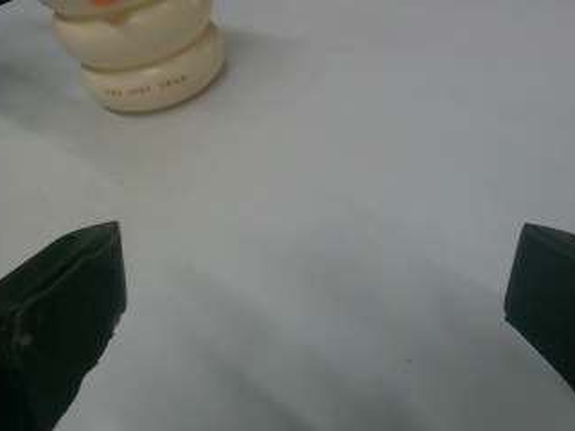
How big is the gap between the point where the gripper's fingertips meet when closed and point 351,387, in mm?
57

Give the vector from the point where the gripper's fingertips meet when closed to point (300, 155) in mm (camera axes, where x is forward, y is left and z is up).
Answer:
(99, -2, 39)

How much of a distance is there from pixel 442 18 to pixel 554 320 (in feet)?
0.912

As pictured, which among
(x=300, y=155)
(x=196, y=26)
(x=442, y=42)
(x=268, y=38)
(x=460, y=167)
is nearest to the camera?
(x=460, y=167)

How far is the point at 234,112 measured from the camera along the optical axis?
0.249 m

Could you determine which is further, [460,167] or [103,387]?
[460,167]

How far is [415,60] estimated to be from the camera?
0.258m

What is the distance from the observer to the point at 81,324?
0.068m

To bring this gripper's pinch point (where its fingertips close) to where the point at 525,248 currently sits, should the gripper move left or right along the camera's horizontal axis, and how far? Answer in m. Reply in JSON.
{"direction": "right", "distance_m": 0.043}

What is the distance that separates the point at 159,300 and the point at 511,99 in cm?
21.1

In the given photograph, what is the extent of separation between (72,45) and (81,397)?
0.195 metres

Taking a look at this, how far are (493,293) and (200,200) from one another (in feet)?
0.450

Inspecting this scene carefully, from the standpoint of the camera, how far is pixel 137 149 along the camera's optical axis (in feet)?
0.777

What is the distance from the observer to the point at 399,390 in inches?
5.06

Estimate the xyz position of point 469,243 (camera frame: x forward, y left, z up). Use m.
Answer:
(0.162, -0.074, -0.011)

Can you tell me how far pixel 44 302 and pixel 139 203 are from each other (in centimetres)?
15.3

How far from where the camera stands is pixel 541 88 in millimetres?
221

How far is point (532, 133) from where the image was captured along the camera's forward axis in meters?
0.198

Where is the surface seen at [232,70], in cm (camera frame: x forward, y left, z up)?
(28.4, 4.0, 10.6)

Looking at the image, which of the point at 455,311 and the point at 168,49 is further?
the point at 168,49

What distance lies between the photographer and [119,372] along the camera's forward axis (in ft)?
0.479

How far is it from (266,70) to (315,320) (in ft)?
0.635

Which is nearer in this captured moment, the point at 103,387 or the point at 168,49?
the point at 103,387

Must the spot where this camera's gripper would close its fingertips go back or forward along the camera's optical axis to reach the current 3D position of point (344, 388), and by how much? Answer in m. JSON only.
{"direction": "forward", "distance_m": 0.019}

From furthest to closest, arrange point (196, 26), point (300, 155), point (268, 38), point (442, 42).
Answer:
point (268, 38) > point (442, 42) > point (196, 26) > point (300, 155)

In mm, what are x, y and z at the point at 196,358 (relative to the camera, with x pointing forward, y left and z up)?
(145, 34, -54)

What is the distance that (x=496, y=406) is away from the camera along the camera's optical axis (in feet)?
0.400
